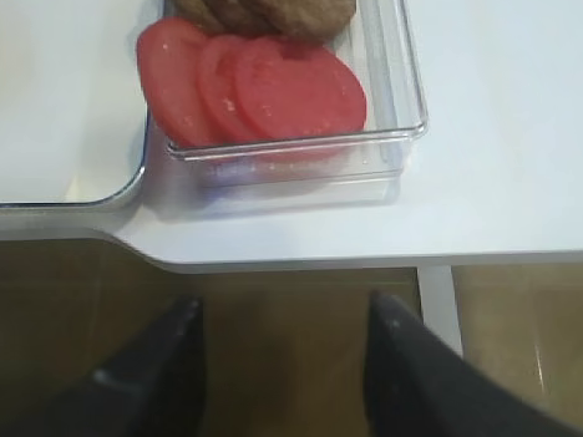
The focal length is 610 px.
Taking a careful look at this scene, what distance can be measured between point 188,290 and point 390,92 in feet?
2.889

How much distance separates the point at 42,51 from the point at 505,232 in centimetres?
30.6

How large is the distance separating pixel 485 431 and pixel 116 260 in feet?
3.973

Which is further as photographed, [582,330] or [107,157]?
[582,330]

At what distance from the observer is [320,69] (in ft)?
1.171

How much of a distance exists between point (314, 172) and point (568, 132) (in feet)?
0.490

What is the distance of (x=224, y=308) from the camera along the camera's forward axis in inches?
45.45

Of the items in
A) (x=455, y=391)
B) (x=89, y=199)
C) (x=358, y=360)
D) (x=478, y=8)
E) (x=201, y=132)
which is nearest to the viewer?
(x=455, y=391)

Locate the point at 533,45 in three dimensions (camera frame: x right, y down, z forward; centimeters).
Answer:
(14.9, -10.7, 37.9)

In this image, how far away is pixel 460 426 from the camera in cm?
7.1

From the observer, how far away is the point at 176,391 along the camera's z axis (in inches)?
3.77

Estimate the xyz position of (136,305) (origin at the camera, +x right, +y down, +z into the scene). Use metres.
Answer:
(-0.301, 0.169, 1.181)

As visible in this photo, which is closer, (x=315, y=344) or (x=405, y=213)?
(x=405, y=213)

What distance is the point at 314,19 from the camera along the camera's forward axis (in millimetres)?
348

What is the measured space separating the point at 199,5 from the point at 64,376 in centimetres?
96.7

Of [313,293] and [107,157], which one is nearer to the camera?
[107,157]

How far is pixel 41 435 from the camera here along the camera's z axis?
0.068 m

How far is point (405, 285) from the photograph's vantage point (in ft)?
3.765

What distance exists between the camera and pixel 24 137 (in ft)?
1.208

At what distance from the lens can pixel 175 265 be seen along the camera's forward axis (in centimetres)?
33.8

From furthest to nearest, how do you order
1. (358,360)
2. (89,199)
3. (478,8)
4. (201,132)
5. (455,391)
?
1. (358,360)
2. (478,8)
3. (89,199)
4. (201,132)
5. (455,391)

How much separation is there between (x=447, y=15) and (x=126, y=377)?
364 millimetres

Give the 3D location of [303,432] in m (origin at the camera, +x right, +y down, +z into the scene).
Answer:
(0.020, 0.370, 1.054)
